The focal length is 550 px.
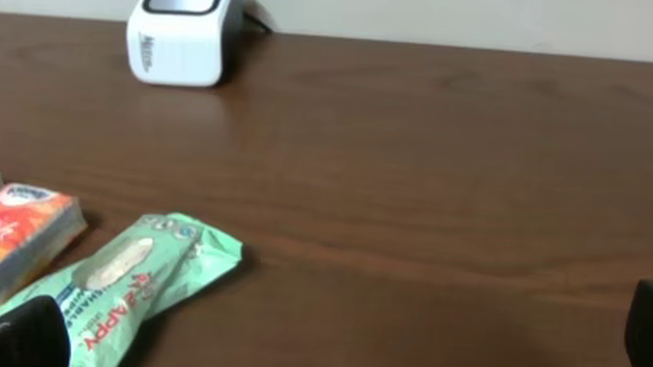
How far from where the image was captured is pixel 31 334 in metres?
0.082

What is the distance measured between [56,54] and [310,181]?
1.132ft

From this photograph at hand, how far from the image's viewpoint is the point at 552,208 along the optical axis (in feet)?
1.200

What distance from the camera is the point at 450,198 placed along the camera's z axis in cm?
37.4

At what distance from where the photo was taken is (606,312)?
0.298 meters

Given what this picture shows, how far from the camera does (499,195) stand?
37.7cm

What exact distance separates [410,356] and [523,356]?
0.186 ft

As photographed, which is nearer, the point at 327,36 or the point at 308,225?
the point at 308,225

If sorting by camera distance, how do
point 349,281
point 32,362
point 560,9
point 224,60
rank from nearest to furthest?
point 32,362, point 349,281, point 224,60, point 560,9

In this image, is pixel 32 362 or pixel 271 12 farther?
pixel 271 12

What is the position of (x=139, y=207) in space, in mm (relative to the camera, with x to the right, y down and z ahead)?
(-124, 15, 370)

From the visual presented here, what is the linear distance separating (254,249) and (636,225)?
9.64 inches

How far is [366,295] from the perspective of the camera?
0.309 metres

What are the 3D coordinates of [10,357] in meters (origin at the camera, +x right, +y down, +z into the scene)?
(-0.043, 0.024, 0.077)

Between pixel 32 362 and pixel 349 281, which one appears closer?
pixel 32 362

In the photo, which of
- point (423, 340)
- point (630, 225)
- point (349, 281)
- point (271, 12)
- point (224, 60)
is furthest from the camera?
point (271, 12)

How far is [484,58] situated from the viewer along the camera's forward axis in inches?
21.78

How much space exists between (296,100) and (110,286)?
25.6 centimetres

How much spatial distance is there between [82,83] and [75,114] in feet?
0.194

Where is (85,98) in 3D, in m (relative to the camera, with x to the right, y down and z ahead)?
(-0.214, -0.076, 0.487)

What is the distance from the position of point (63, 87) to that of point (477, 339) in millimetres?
423

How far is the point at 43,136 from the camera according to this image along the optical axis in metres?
0.439

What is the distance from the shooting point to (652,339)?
0.085 meters
